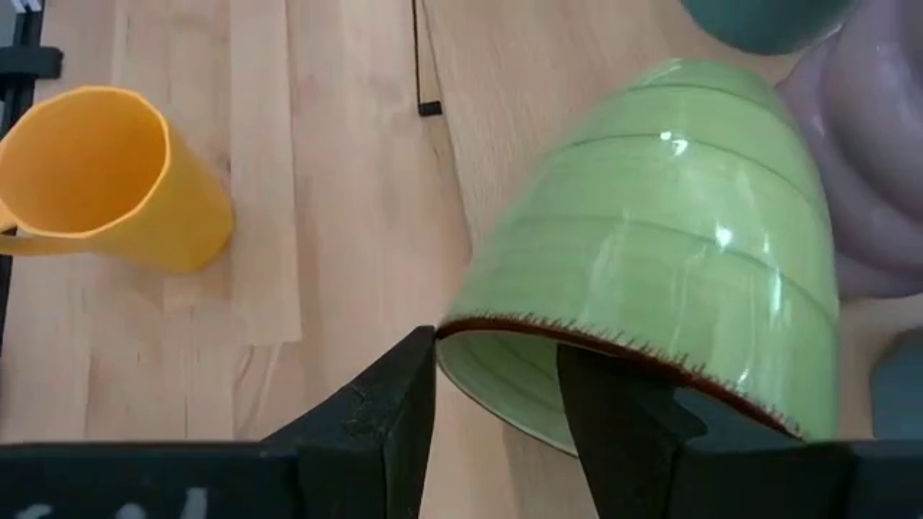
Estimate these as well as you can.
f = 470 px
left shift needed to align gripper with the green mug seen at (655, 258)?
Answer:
No
